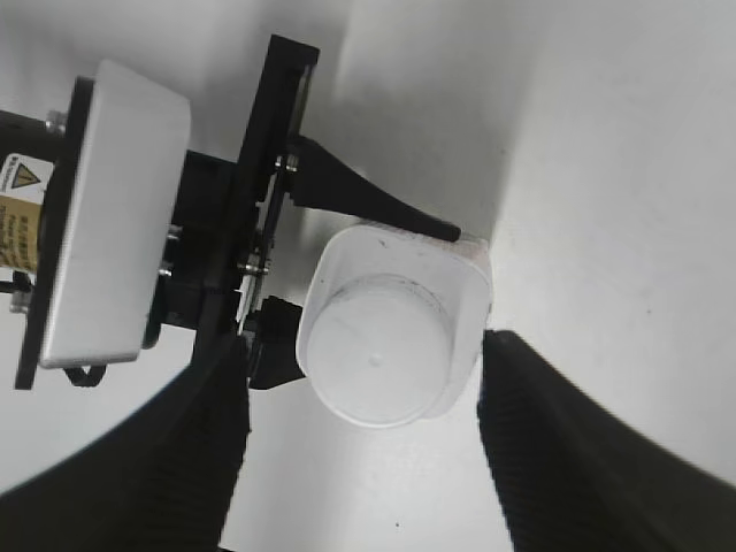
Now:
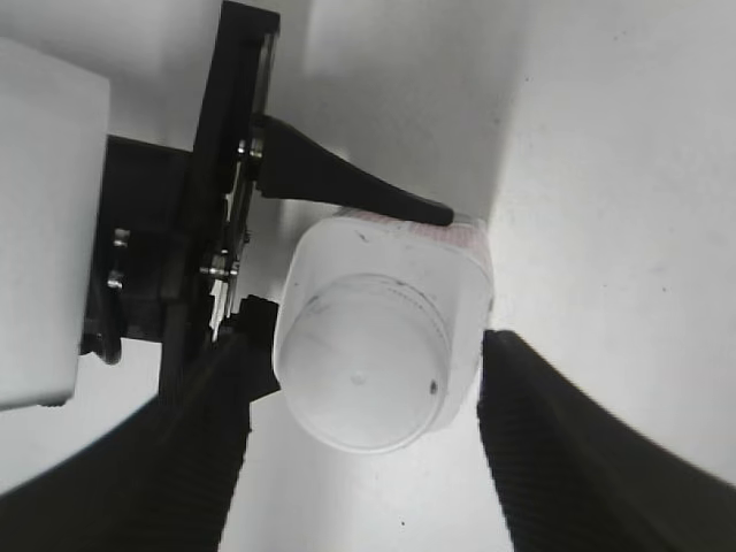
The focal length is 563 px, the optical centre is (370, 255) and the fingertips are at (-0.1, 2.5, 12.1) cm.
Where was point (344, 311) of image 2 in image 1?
[365, 302]
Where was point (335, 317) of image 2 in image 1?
[357, 308]
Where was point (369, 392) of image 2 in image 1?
[383, 373]
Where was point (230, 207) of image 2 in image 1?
[264, 213]
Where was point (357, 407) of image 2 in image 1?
[372, 385]
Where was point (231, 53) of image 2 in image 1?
[276, 79]
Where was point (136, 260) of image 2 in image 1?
[184, 252]
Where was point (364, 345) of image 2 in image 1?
[382, 332]
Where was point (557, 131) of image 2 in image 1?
[554, 165]
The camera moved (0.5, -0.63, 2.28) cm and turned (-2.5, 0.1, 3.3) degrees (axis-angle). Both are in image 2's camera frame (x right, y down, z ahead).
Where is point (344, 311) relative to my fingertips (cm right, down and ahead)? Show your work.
Same point in image 1: (365, 302)
Lens distortion: small
With the camera's turn undone = (365, 302) rotated by (2.5, -0.1, -3.3) degrees = (366, 278)
Disparity in y = 278 - 311 = -33 px
Pixels from centre = 278 - 255 = 23 px
Depth = (focal length * move down - pixels from centre * move ahead) / disparity = (563 * (-0.63) - 23 * 2.28) / (-33) = (-354.69 - 52.44) / (-33) = -407.13 / (-33) = 12.3 cm
Right of the camera = (x - centre x) * depth / focal length = (344 - 370) * 12.3 / 563 = -0.6 cm
Down from the camera = (y - centre y) * depth / focal length = (311 - 255) * 12.3 / 563 = 1.2 cm
Offset = (right, down, depth) - fingertips = (-0.6, 1.2, 12.3) - (-0.1, 2.5, 12.1) = (-0.5, -1.3, 0.2) cm
Would closing now pinch that exact spot? maybe
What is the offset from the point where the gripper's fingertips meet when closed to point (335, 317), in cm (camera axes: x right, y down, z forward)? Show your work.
Same point in image 1: (357, 308)
Lens distortion: small
With the camera's turn undone = (357, 308) rotated by (2.5, -0.1, -3.3) degrees = (358, 284)
Disparity in y = 284 - 317 = -33 px
Pixels from centre = 284 - 255 = 29 px
Depth = (focal length * move down - pixels from centre * move ahead) / disparity = (563 * (-0.63) - 29 * 2.28) / (-33) = (-354.69 - 66.12) / (-33) = -420.81 / (-33) = 12.8 cm
Right of the camera = (x - centre x) * depth / focal length = (335 - 370) * 12.8 / 563 = -0.8 cm
Down from the camera = (y - centre y) * depth / focal length = (317 - 255) * 12.8 / 563 = 1.4 cm
Offset = (right, down, depth) - fingertips = (-0.8, 1.4, 12.8) - (-0.1, 2.5, 12.1) = (-0.7, -1.1, 0.7) cm
Would closing now pinch that exact spot? maybe
